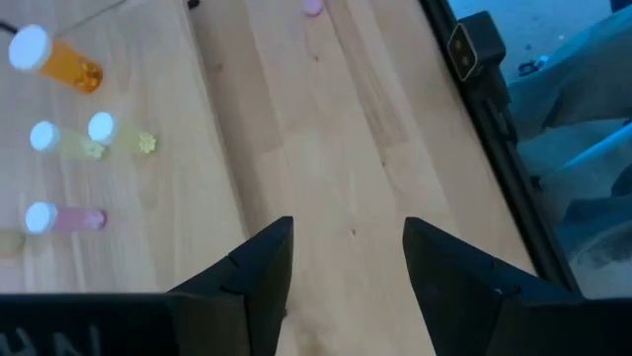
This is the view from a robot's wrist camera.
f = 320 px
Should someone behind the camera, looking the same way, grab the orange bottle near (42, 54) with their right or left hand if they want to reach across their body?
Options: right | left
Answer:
right
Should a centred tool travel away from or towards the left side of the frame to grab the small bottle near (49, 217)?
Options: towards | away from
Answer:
towards
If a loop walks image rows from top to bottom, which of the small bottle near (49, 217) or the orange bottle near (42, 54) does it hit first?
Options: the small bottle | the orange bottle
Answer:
the orange bottle
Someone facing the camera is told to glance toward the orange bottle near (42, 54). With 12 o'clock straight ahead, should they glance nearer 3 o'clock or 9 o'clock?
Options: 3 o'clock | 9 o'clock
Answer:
3 o'clock
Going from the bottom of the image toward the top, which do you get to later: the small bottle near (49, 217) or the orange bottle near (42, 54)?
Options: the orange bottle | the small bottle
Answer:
the orange bottle
